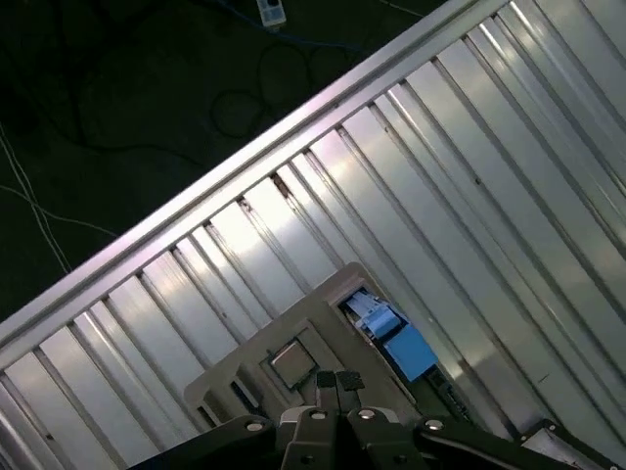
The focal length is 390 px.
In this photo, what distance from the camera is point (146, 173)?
3.947 ft

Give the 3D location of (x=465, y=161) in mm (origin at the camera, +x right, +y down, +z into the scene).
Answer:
(156, -79, 390)

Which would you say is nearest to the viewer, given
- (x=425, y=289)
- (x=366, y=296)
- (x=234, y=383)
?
(x=366, y=296)

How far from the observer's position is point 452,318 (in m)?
0.380

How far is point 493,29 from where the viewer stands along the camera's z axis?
0.393 metres

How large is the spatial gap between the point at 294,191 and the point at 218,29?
3.541 feet

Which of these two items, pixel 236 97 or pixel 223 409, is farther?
pixel 236 97

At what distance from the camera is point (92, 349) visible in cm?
36.8

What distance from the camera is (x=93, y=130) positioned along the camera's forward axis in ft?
3.935

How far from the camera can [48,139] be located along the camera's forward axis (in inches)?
47.03

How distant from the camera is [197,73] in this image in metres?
1.216

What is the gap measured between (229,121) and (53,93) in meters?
0.554

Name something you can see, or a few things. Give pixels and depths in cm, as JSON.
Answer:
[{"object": "disk", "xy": [391, 332], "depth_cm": 22.1}]

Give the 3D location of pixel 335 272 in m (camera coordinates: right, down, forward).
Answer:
(0.024, 0.032, 0.370)

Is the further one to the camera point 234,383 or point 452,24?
point 452,24

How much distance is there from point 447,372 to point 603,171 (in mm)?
259

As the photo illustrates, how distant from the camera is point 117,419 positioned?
1.198 feet

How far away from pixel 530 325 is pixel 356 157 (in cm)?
24.2
